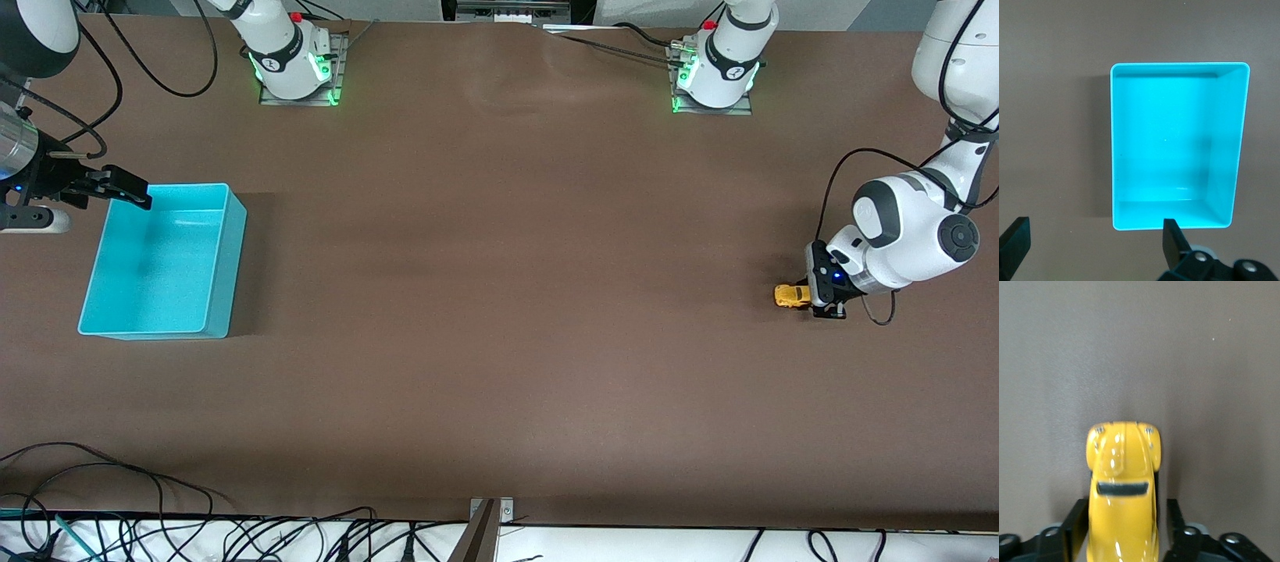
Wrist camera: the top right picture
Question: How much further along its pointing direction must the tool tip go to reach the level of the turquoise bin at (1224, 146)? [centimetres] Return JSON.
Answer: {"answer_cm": 29.9}

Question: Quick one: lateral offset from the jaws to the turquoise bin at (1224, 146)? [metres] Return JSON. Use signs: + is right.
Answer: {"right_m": 0.240}

